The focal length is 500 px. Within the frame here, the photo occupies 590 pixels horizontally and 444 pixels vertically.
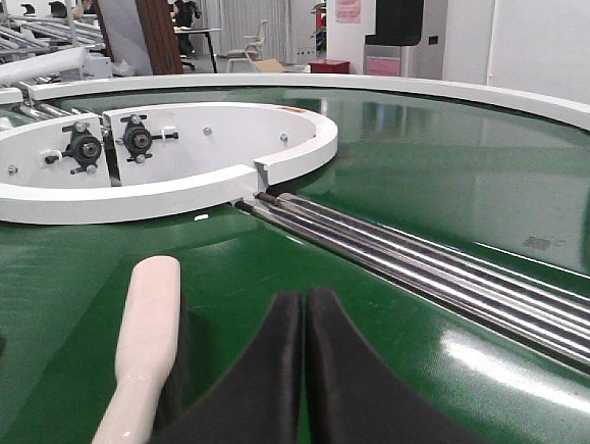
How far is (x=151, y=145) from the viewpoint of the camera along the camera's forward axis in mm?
1116

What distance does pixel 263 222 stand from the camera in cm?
62.1

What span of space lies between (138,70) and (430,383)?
207.1 centimetres

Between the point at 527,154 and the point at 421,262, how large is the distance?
0.455m

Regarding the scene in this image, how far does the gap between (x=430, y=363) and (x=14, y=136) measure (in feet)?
2.751

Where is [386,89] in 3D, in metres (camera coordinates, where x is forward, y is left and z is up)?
(1.482, -0.273, 0.395)

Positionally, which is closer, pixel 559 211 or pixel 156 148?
pixel 559 211

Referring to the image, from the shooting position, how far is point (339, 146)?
93.7 cm

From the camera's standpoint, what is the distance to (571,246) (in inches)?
21.28

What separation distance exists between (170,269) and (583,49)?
10.875 feet

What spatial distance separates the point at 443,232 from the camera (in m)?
0.584

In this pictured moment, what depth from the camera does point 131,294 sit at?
0.373 metres

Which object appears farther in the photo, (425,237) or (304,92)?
(304,92)

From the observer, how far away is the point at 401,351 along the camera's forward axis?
0.385m

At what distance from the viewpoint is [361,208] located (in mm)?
659

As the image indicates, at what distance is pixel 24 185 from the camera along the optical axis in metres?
0.909

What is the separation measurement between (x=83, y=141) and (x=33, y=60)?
1019 millimetres

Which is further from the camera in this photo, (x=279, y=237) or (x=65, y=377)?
(x=279, y=237)

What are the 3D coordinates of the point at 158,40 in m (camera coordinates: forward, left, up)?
(1.960, 0.535, 0.713)

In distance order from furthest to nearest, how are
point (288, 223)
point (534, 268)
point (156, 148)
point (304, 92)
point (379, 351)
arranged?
point (304, 92) → point (156, 148) → point (288, 223) → point (534, 268) → point (379, 351)

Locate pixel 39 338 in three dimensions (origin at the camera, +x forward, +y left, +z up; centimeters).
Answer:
(41.8, 20.7, -9.4)

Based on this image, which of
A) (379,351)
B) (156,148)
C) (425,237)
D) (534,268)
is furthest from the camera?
(156,148)

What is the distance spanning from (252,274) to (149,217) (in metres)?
0.192
